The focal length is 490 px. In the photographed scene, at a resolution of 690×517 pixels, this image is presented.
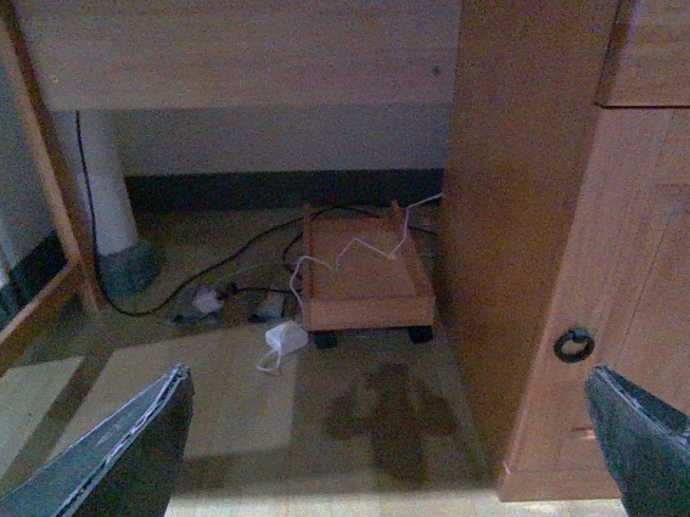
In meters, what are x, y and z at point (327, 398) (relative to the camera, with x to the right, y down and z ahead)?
(-0.029, 0.240, 0.823)

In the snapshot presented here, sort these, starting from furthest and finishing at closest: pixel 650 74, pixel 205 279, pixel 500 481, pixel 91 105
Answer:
pixel 205 279
pixel 91 105
pixel 500 481
pixel 650 74

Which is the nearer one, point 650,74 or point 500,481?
point 650,74

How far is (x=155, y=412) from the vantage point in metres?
0.082

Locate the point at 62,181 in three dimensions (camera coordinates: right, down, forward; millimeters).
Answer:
(-537, -146, 921)

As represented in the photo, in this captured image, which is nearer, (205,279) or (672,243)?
(672,243)

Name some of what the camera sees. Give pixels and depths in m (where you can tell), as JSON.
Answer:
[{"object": "white adapter", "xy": [286, 338], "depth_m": 0.929}, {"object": "low wooden wheeled stand", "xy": [364, 276]}, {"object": "ring handle", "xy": [576, 344]}]

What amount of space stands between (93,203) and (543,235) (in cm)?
90.2

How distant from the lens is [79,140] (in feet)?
3.115

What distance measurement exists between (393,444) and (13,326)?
675mm

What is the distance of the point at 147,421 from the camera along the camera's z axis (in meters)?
0.080

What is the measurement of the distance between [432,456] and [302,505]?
20.6cm

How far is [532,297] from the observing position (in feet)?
1.728

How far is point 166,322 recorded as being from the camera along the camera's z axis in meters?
1.000

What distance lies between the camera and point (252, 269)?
1190mm

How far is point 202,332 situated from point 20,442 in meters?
0.345

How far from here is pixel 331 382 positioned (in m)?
0.851

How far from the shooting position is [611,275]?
462 millimetres
